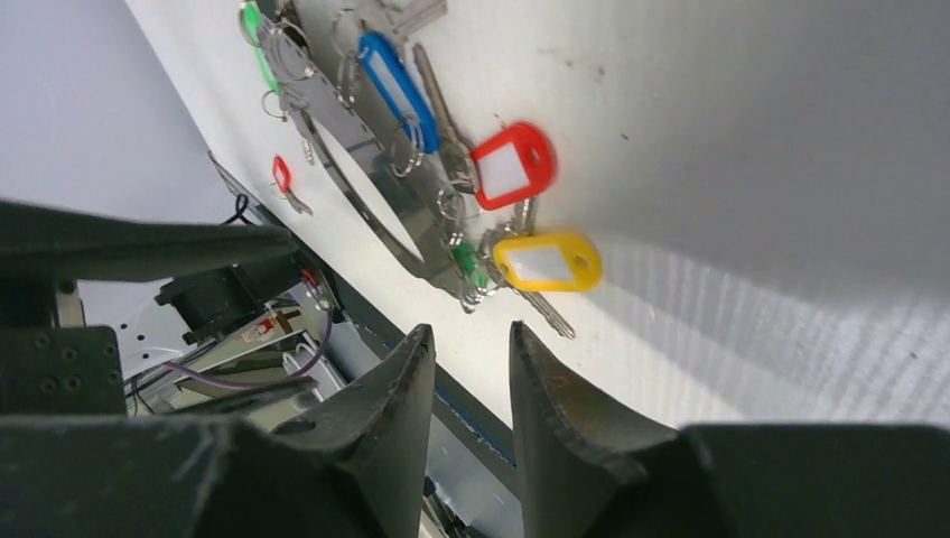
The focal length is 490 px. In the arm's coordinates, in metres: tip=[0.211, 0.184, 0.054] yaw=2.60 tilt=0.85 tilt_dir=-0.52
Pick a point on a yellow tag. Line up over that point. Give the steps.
Yellow tag: pixel (549, 262)
Going straight down, the gripper lands at: (552, 270)
Offset right in the picture ≈ -0.002 m
Offset up in the picture ≈ 0.003 m
Picture right, in the arm's axes = (cos(yaw), sin(yaw)) = (cos(2.60), sin(2.60)) = (-0.857, 0.516)
Picture up, in the arm's axes = (-sin(yaw), cos(yaw)) = (-0.516, -0.857)
Move = offset right × picture right + offset up × picture up = -0.002 × (-0.857, 0.516) + 0.003 × (-0.516, -0.857) = (0.000, -0.004) m
New position = tip + move = (0.211, 0.184) + (0.000, -0.004) = (0.211, 0.180) m
Length of the move = √(0.000² + (-0.004)²) = 0.004 m
Lined up before moving (within 0.02 m)? 0.004 < 0.02, so yes
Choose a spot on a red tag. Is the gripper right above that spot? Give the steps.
Red tag: pixel (515, 163)
Going straight down, the gripper lands at: (552, 270)
Offset right in the picture ≈ -0.021 m
Offset up in the picture ≈ 0.033 m
Picture right, in the arm's axes = (cos(yaw), sin(yaw)) = (cos(2.60), sin(2.60)) = (-0.857, 0.516)
Picture up, in the arm's axes = (-sin(yaw), cos(yaw)) = (-0.516, -0.857)
Move = offset right × picture right + offset up × picture up = -0.021 × (-0.857, 0.516) + 0.033 × (-0.516, -0.857) = (0.001, -0.039) m
New position = tip + move = (0.211, 0.184) + (0.001, -0.039) = (0.212, 0.145) m
Length of the move = √(0.001² + (-0.039)²) = 0.039 m
Lined up (within 0.02 m)? 0.039 ≥ 0.02, so no
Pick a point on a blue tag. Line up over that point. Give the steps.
Blue tag: pixel (384, 67)
Going straight down, the gripper lands at: (552, 270)
Offset right in the picture ≈ -0.086 m
Offset up in the picture ≈ 0.040 m
Picture right, in the arm's axes = (cos(yaw), sin(yaw)) = (cos(2.60), sin(2.60)) = (-0.857, 0.516)
Picture up, in the arm's axes = (-sin(yaw), cos(yaw)) = (-0.516, -0.857)
Move = offset right × picture right + offset up × picture up = -0.086 × (-0.857, 0.516) + 0.040 × (-0.516, -0.857) = (0.053, -0.079) m
New position = tip + move = (0.211, 0.184) + (0.053, -0.079) = (0.264, 0.105) m
Length of the move = √(0.053² + (-0.079)²) = 0.095 m
Lined up before moving (within 0.02 m)? 0.095 ≥ 0.02, so no
